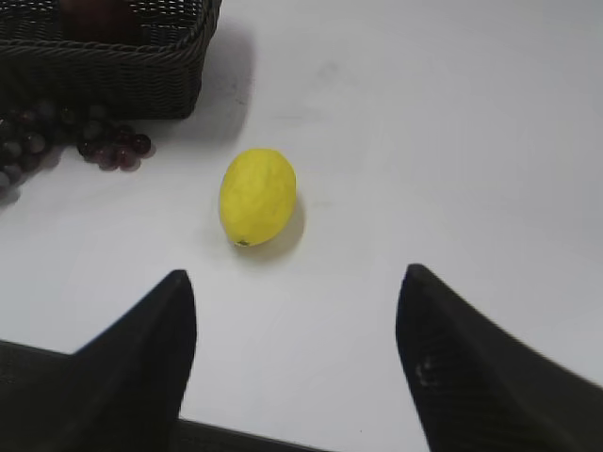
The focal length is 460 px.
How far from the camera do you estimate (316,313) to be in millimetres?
349

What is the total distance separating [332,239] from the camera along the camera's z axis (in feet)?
1.263

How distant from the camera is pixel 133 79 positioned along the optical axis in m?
0.386

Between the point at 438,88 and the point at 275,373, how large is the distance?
334 millimetres

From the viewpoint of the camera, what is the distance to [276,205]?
344 mm

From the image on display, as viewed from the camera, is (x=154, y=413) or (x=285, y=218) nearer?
(x=154, y=413)

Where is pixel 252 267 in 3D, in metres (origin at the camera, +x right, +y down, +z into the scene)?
(-0.041, 0.047, 0.369)

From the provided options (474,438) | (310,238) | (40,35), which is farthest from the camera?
(40,35)

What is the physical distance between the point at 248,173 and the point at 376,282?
13.1 cm

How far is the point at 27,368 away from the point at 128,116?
233mm

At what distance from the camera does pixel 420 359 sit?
106mm

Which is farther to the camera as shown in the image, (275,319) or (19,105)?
(19,105)

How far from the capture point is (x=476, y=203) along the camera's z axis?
1.336 feet

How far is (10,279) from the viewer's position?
1.180ft

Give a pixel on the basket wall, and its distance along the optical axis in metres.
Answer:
[112, 79], 0.385 metres

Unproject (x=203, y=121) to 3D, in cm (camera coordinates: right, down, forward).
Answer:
(-9.9, -8.5, 45.4)

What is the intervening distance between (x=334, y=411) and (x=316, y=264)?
0.110 m

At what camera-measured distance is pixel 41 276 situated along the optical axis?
361 millimetres
